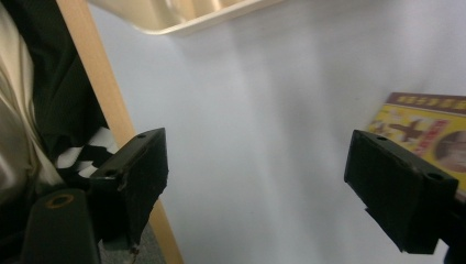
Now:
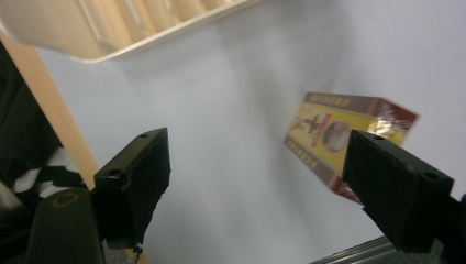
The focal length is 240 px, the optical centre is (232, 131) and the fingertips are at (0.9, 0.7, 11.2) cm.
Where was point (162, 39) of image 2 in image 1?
[228, 15]
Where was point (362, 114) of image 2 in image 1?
out of view
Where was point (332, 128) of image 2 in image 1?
[453, 139]
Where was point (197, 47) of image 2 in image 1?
[265, 29]
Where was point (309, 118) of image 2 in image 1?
[400, 123]
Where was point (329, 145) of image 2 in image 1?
[451, 161]
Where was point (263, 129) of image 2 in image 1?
[330, 131]
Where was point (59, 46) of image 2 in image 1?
[120, 12]
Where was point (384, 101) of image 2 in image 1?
out of view
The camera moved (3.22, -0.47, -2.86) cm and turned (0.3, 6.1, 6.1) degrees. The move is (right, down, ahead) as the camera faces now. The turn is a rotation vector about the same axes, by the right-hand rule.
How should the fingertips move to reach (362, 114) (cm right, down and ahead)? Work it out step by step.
Same point in image 1: out of view, so can't triangulate
Estimated depth ≈ 14.2 cm
Right of the camera = (x - centre x) · depth / focal length = (362 - 232) · 14.2 / 240 = 7.7 cm
Down from the camera = (y - centre y) · depth / focal length = (114 - 131) · 14.2 / 240 = -1.0 cm
From the fingertips = (right, down, depth) - fingertips = (7.7, -1.0, 14.2) - (0.9, 0.7, 11.2) = (6.8, -1.7, 3.0) cm
If I closed now, would that point be between the fingertips? no
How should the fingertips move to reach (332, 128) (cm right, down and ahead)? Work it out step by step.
Same point in image 1: (453, 139)
Lens distortion: small
With the camera's turn undone = (453, 139) rotated by (-0.3, -6.1, -6.1) degrees = (410, 119)
Shift in x = 410 - 332 = 78 px
Pixels from centre = 410 - 232 = 178 px
Depth = (focal length · move right - pixels from centre · move ahead) / shift = (240 · 3.22 - 178 · (-2.86)) / 78 = (772.8 - (-509.08)) / 78 = 1281.88 / 78 = 16.4 cm
Right of the camera = (x - centre x) · depth / focal length = (332 - 232) · 16.4 / 240 = 6.8 cm
Down from the camera = (y - centre y) · depth / focal length = (128 - 131) · 16.4 / 240 = -0.2 cm
From the fingertips = (right, down, depth) - fingertips = (6.8, -0.2, 16.4) - (0.9, 0.7, 11.2) = (5.9, -0.9, 5.2) cm
If I closed now, would that point be between the fingertips? no
